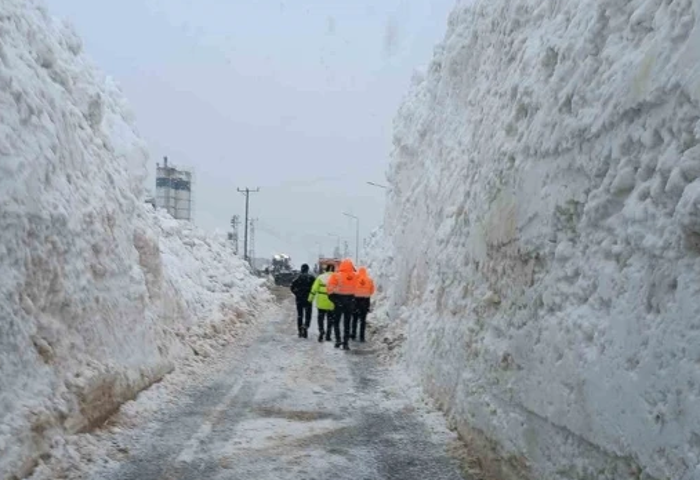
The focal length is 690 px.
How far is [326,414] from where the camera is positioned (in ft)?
27.4

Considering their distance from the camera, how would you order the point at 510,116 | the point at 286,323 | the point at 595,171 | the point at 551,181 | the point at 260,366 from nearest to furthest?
the point at 595,171
the point at 551,181
the point at 510,116
the point at 260,366
the point at 286,323

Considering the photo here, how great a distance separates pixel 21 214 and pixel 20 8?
4.23m

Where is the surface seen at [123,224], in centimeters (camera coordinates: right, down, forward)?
(-342, -24, 1018)

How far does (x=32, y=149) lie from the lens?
6.88 metres

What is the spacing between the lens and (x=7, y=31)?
315 inches

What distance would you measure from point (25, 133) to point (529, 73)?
5334 mm

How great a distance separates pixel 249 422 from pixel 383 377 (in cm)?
387

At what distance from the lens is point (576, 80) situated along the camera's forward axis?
586 centimetres

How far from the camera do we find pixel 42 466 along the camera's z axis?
551 centimetres

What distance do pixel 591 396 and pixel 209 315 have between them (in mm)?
12006

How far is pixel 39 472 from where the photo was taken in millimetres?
5415

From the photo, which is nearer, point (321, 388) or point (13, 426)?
point (13, 426)

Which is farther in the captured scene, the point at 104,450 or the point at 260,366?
the point at 260,366

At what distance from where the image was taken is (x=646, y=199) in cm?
434

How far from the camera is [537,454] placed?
214 inches

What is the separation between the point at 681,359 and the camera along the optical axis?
3.71 m

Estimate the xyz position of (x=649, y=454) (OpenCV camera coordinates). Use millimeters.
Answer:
(1640, 1183, 3898)

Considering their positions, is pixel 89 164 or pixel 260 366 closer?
pixel 89 164

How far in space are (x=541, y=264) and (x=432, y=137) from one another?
12597mm

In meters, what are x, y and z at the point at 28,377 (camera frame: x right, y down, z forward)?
(-2.81, 1.20, 5.79)

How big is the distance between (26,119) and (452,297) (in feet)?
18.9

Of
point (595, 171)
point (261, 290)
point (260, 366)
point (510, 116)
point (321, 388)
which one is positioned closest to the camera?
point (595, 171)
